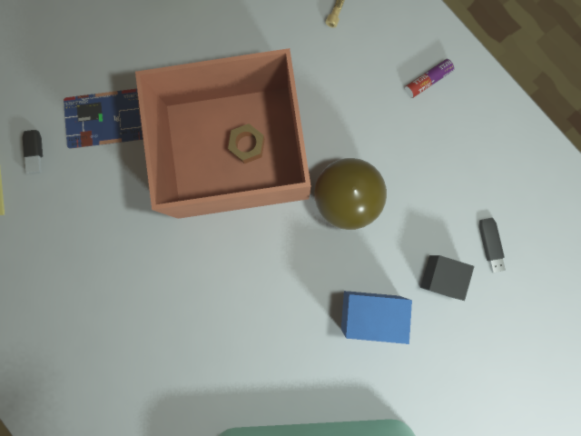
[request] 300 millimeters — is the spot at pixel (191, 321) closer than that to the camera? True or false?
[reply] False
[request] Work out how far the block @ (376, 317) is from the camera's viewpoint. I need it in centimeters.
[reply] 40.9 centimeters, roughly.
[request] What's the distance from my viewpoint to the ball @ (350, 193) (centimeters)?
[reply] Roughly 40.4 centimeters.
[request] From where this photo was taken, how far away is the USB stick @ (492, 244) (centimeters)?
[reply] 45.6 centimeters.
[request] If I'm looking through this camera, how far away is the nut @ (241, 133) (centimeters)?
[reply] Looks like 46.3 centimeters.
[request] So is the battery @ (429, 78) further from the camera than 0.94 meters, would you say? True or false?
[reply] False
